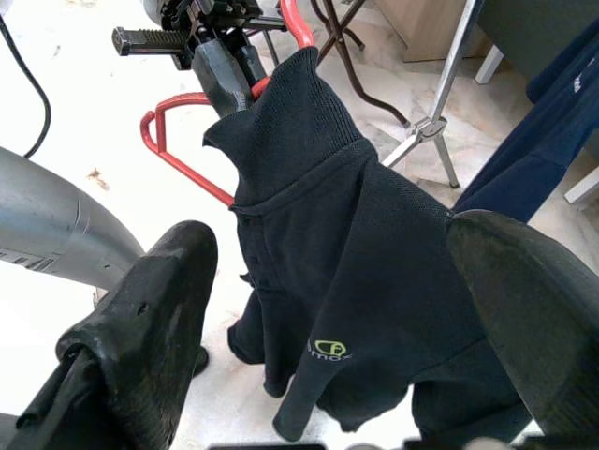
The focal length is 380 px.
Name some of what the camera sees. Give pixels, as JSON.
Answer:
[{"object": "shirt", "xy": [356, 282]}]

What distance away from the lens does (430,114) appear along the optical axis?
84.7 cm

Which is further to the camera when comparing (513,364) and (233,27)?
(233,27)

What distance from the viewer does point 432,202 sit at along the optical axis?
162 millimetres

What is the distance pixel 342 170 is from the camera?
171 millimetres

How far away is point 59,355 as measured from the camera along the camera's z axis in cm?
6.0

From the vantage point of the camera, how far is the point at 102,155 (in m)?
1.031

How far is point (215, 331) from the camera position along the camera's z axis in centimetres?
85.5

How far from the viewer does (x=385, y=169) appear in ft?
0.537

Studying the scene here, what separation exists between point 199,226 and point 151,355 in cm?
3.8

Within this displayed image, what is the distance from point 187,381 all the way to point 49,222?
0.307 metres

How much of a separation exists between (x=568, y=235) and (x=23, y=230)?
1.227 m

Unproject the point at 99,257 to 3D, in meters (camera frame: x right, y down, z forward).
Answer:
(-0.199, 0.036, 0.375)

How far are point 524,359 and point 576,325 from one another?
0.019 m

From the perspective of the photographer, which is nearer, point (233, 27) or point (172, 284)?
point (172, 284)

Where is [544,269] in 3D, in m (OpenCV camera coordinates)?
(0.046, 0.009, 0.071)

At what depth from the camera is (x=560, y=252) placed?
0.247 feet

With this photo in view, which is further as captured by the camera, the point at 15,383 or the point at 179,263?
the point at 15,383
